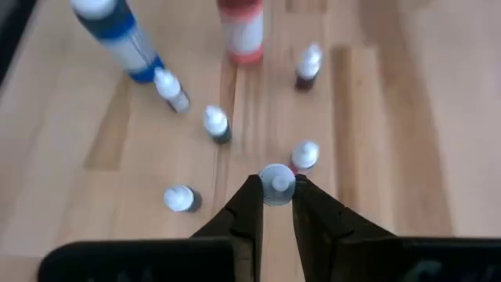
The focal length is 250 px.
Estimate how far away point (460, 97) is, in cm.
22.3
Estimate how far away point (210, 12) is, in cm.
26.4
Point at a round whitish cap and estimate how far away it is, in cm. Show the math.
Location: (178, 195)
Edges: (169, 207), (188, 188)
Size in the image = sqrt((188 - 169)^2 + (207 - 188)^2) = 27 px
Physical size: about 1.7 cm
Distance from the camera = focal length * physical size / size in the image = 250 * 1.7 / 27 = 15.7 cm
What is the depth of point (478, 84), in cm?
22.6
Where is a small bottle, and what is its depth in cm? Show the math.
Location: (169, 88)
Edges: (161, 96), (180, 84)
Size in the image = sqrt((180 - 161)^2 + (96 - 84)^2) = 22 px
Physical size: about 1.7 cm
Distance from the camera = focal length * physical size / size in the image = 250 * 1.7 / 22 = 19.3 cm
